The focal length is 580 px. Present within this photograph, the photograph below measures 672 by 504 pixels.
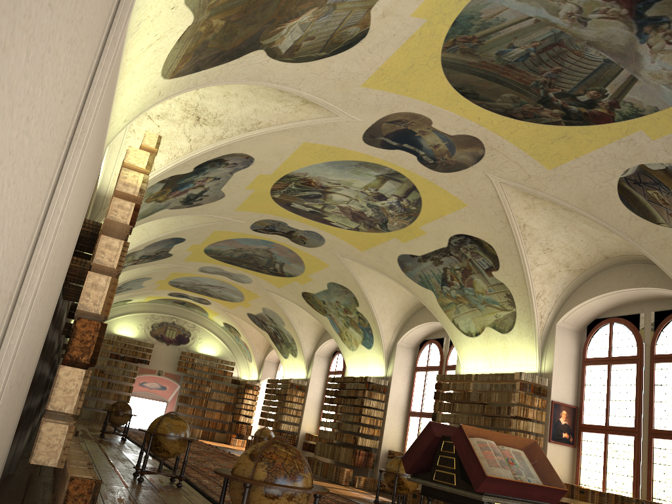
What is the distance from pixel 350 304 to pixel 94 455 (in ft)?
34.2

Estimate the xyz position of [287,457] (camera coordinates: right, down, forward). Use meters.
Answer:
(-0.52, 2.05, 6.14)

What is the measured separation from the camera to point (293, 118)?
10941mm

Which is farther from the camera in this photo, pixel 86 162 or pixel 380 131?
pixel 380 131

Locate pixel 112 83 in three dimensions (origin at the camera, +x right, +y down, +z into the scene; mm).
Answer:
(-1701, -1370, 4429)

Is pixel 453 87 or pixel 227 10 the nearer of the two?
pixel 227 10

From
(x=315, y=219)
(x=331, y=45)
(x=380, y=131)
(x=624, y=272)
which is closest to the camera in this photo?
(x=331, y=45)

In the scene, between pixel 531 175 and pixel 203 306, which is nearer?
pixel 531 175

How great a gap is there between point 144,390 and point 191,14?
3446 centimetres

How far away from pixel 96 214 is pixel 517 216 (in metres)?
8.88

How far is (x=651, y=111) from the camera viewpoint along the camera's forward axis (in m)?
9.17

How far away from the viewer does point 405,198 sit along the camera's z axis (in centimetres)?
1441

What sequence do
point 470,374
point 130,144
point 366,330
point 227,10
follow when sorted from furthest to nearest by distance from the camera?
1. point 366,330
2. point 470,374
3. point 130,144
4. point 227,10

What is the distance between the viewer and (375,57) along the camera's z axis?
8.90 m

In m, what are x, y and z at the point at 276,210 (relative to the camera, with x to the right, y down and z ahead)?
(-1.72, -1.53, 16.89)

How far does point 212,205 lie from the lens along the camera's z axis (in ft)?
52.3

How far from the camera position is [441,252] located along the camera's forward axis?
52.3 ft

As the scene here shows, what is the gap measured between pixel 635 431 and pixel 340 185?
8.82 metres

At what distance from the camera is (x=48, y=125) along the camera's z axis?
8.40 ft

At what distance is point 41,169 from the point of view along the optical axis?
2.76 metres

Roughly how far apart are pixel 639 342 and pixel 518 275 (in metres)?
3.11

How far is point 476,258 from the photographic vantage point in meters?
15.2

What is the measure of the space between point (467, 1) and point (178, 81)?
3.90 metres
